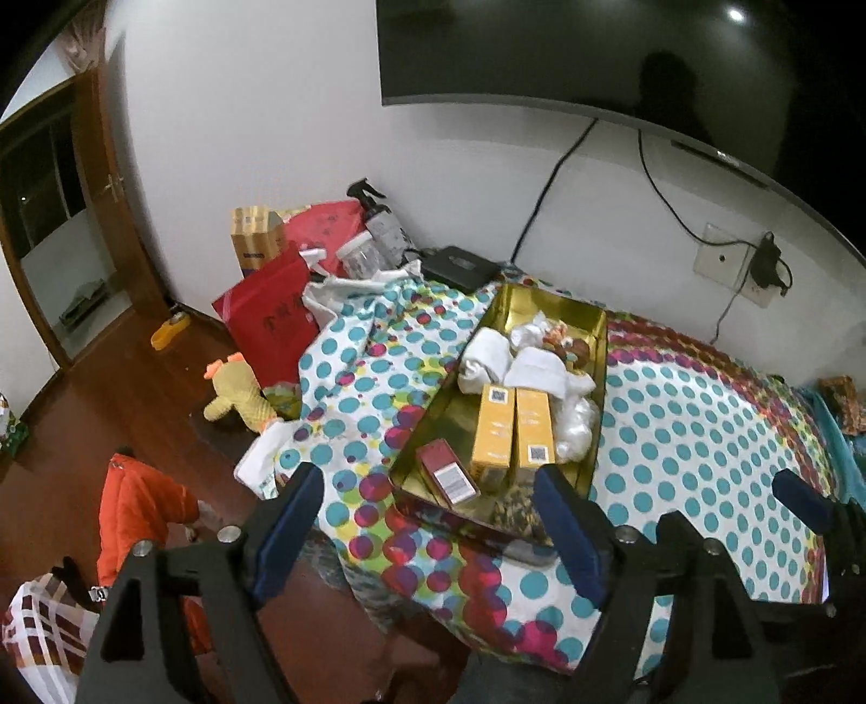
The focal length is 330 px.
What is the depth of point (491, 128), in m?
0.408
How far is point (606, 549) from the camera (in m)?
0.066
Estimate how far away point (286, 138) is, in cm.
56.8
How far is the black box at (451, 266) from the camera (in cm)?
55.7
